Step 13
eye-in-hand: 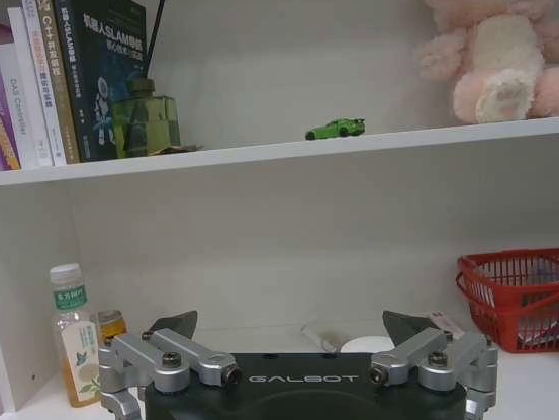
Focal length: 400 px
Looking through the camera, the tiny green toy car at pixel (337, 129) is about 527 mm away.
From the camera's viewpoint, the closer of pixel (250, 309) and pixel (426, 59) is pixel (426, 59).
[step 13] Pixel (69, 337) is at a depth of 542 mm.
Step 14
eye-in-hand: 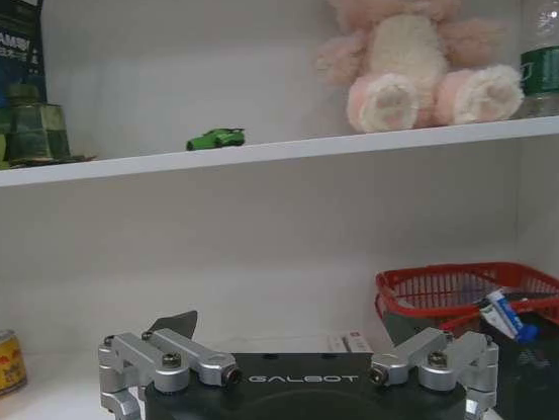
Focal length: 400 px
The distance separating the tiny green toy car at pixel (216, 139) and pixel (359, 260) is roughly 355 mm.
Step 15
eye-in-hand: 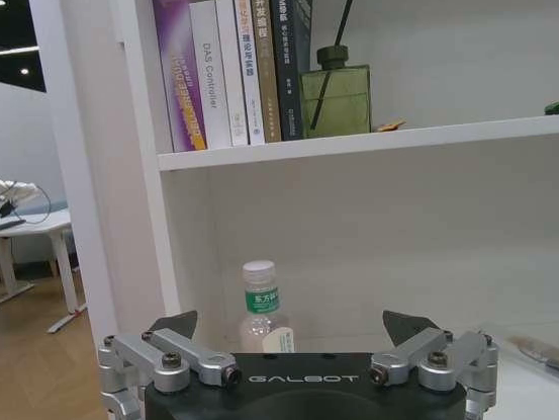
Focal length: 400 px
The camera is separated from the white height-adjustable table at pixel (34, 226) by 2823 mm.
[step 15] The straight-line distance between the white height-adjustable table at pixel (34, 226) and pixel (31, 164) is 2143 mm.
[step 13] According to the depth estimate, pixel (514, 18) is 571 mm from the camera.
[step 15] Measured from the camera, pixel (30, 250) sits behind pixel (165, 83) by 3614 mm.
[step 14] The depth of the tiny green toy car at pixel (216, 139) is 475 mm.
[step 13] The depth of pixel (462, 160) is 722 mm.
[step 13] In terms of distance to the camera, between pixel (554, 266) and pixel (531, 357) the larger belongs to pixel (554, 266).
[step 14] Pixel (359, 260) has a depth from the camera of 699 mm.
